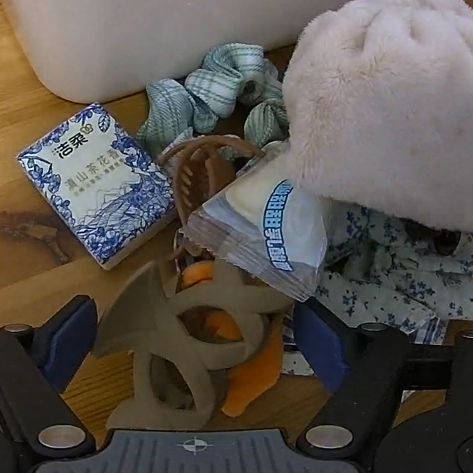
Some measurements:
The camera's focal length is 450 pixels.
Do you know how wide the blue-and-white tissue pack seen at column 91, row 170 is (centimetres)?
6.7 cm or so.
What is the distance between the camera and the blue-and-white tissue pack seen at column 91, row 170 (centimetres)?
Depth: 19.4 cm.
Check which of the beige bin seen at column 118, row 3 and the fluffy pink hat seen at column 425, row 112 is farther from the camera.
The beige bin is further away.
